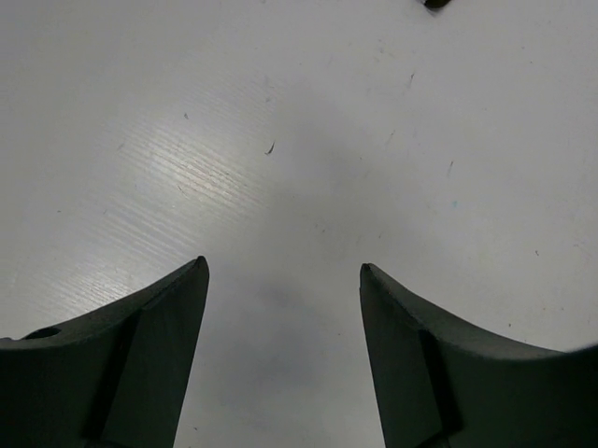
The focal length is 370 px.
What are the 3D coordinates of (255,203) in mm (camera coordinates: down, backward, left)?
(-19, -291, 33)

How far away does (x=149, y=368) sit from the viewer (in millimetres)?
93

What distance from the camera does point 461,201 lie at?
334 mm

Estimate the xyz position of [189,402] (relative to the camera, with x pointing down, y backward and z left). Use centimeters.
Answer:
(13.6, -27.9, 8.3)

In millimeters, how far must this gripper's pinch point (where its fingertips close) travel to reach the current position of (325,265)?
158

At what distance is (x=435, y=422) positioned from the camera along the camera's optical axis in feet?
0.226

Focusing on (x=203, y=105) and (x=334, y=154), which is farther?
(x=334, y=154)

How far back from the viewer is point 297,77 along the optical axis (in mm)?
300

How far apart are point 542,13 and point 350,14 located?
0.205 meters

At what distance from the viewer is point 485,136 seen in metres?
0.341

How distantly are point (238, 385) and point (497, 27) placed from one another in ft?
1.314

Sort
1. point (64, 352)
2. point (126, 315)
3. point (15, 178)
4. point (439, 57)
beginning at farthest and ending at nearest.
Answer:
1. point (439, 57)
2. point (15, 178)
3. point (126, 315)
4. point (64, 352)

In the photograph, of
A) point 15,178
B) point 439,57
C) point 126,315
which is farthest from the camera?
point 439,57

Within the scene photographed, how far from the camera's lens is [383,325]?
11.0 cm

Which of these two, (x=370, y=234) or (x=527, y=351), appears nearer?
(x=527, y=351)

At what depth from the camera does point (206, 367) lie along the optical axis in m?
0.282

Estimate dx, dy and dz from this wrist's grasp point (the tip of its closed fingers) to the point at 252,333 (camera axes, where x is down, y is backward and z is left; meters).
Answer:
(0.068, -0.141, 0.030)

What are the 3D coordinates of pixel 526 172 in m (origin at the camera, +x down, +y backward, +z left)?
(-0.053, -0.352, -0.223)

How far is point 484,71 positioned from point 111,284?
37.3 cm

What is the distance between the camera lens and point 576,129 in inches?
14.45

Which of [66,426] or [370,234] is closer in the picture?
[66,426]

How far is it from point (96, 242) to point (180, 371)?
0.186 metres

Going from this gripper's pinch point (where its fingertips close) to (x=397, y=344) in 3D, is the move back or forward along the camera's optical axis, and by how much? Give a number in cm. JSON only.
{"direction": "back", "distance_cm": 5.5}

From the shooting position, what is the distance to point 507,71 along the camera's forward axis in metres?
0.348

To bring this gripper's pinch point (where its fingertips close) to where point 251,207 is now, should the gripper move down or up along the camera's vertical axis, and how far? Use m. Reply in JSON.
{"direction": "up", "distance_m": 0.033}

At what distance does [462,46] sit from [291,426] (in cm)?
37.0
